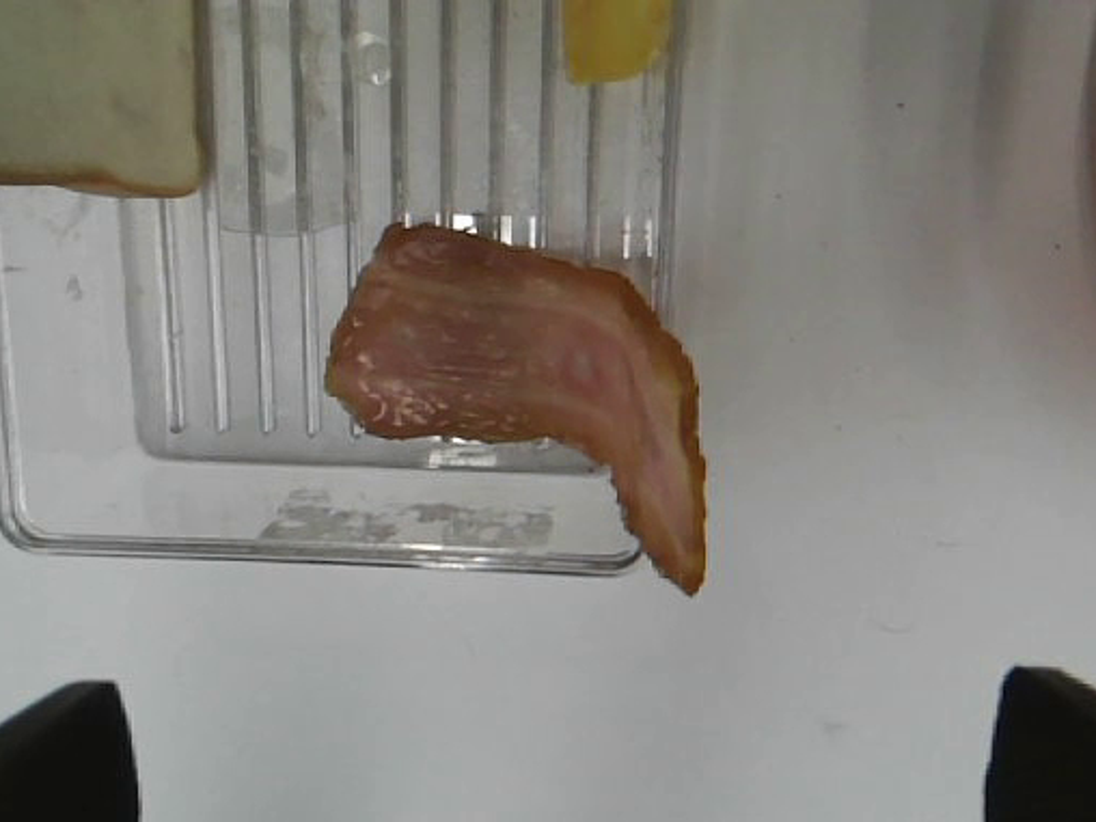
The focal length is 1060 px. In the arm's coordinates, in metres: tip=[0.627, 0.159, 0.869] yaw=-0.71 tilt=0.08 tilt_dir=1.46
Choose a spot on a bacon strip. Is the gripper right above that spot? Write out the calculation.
Bacon strip: at (525, 378)
Where the gripper would land: (577, 448)
Offset right in the image ≈ -0.013 m
Offset up in the image ≈ 0.015 m
Image right, in the arm's axes = (cos(yaw), sin(yaw)) = (cos(-0.71), sin(-0.71)) = (0.758, -0.652)
Image up, in the arm's axes = (-sin(yaw), cos(yaw)) = (0.652, 0.758)
Move = offset right × image right + offset up × image up = -0.013 × (0.758, -0.652) + 0.015 × (0.652, 0.758) = (0.000, 0.020) m
New position = tip + move = (0.627, 0.159) + (0.000, 0.020) = (0.627, 0.179) m
Distance to move = √(0.000² + 0.020²) = 0.02000 m
Lined up (within 0.02 m)? 0.02000 ≥ 0.02, so no
